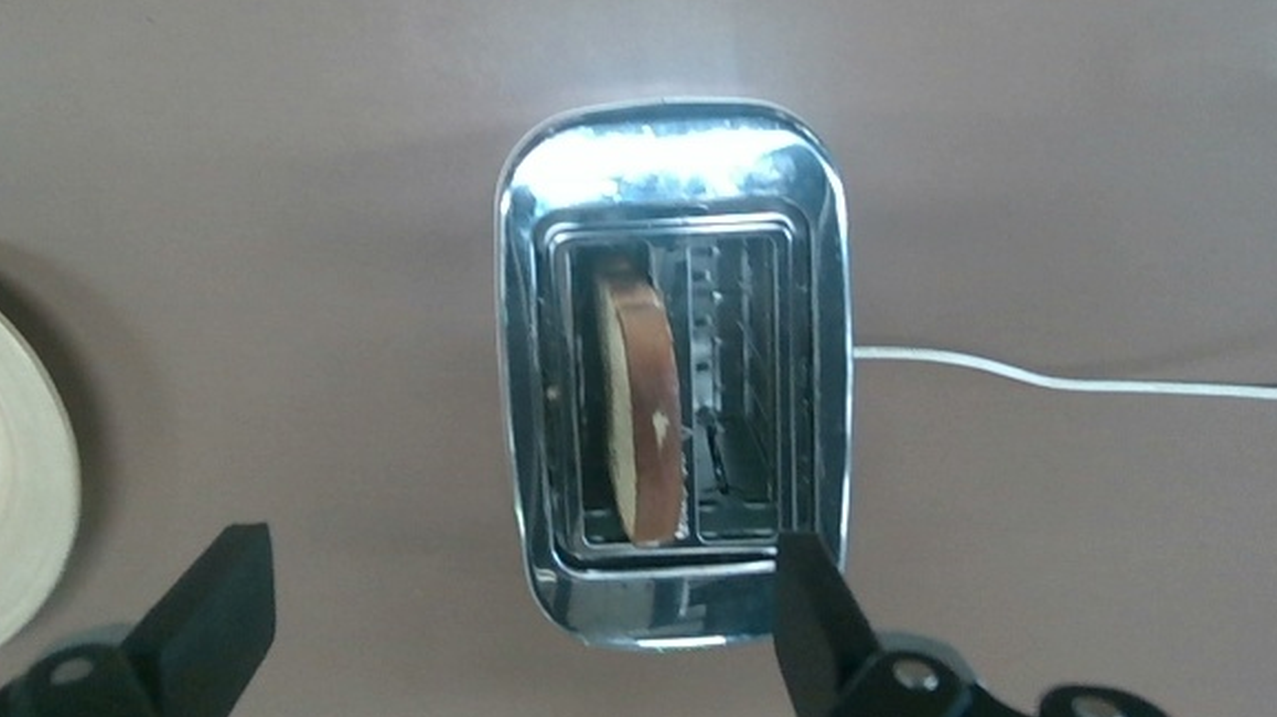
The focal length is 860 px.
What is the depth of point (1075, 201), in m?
0.53
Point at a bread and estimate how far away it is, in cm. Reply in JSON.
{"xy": [636, 336], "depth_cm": 33.3}
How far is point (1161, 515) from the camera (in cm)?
56.1
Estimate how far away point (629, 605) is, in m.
0.39
